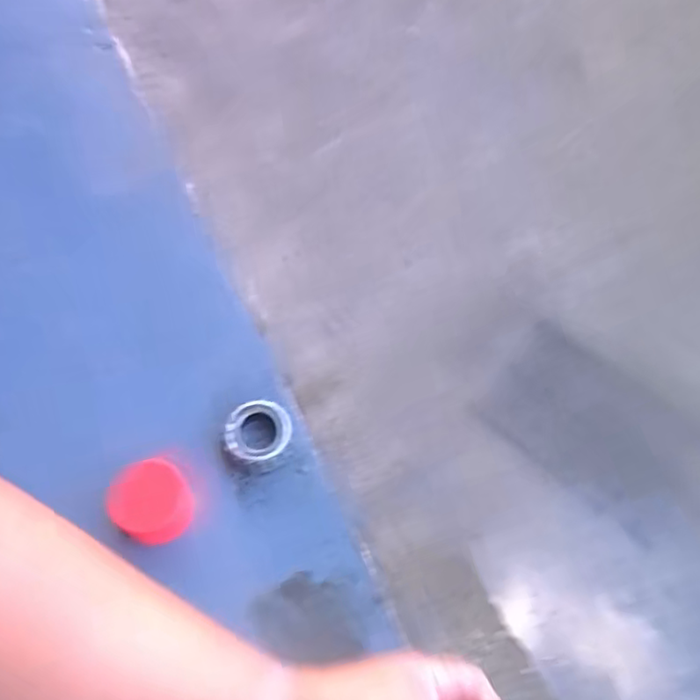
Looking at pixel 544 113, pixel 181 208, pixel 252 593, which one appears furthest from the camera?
pixel 544 113

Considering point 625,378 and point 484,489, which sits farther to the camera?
point 625,378

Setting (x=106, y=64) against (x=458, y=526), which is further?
(x=106, y=64)

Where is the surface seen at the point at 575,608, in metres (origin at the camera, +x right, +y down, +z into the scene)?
(0.203, 0.234, 0.566)

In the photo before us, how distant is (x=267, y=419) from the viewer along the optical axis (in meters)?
0.63

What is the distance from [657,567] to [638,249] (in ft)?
1.25

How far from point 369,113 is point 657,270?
42.7 cm

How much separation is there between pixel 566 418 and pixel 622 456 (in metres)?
0.07

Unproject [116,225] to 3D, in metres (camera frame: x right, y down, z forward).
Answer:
(-0.291, -0.155, 0.783)

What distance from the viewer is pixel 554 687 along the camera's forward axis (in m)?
0.53

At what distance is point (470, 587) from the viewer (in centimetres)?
57.1

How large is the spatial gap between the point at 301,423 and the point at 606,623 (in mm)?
335

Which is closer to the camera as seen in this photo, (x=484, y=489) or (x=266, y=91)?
(x=484, y=489)

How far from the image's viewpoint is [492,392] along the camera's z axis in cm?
66.6

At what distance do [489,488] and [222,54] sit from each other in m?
0.73

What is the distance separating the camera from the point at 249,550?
1.896ft

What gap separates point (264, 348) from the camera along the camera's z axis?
685 millimetres

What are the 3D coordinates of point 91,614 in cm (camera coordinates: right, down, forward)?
(-11.7, 11.9, 28.4)

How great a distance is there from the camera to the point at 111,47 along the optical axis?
92.7 centimetres

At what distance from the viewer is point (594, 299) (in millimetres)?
734

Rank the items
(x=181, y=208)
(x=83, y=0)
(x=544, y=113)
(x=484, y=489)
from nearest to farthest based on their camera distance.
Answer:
(x=484, y=489)
(x=181, y=208)
(x=544, y=113)
(x=83, y=0)

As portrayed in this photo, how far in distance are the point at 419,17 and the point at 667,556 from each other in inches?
32.43

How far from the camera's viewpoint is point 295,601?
559 mm
